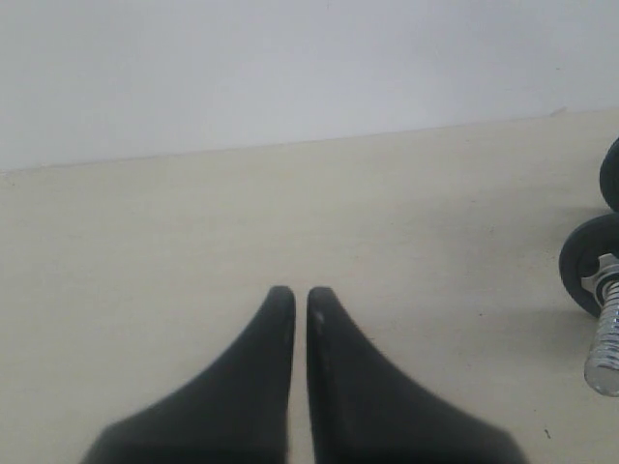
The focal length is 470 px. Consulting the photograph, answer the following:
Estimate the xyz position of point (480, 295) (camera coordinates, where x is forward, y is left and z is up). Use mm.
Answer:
(383, -138, -68)

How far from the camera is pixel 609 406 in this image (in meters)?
0.291

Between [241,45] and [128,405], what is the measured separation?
1.425 ft

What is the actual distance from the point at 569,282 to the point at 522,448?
12.4 cm

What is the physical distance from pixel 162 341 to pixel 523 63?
561 mm

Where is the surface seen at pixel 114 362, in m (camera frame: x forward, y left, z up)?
(0.364, 0.146, -0.115)

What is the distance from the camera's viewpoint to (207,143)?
2.184 feet

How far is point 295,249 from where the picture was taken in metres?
0.462

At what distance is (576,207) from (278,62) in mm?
382

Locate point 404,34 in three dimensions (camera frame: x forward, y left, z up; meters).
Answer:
(0.606, -0.123, 0.223)

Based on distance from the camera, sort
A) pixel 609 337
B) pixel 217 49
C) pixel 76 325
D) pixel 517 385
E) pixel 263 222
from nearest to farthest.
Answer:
pixel 609 337, pixel 517 385, pixel 76 325, pixel 263 222, pixel 217 49

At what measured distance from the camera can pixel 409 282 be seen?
0.404 m

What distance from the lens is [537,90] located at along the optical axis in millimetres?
656

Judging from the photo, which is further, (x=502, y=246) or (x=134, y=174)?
(x=134, y=174)

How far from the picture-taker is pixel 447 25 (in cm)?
60.4

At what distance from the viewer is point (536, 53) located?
62.9 cm

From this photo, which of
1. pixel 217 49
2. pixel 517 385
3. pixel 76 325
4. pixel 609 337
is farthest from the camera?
pixel 217 49

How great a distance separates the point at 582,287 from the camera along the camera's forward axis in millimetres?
335

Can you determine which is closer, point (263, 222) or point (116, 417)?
point (116, 417)

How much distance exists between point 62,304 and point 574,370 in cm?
40.8

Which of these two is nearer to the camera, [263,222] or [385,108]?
[263,222]

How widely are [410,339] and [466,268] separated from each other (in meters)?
0.097

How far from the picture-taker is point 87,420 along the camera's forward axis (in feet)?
1.059
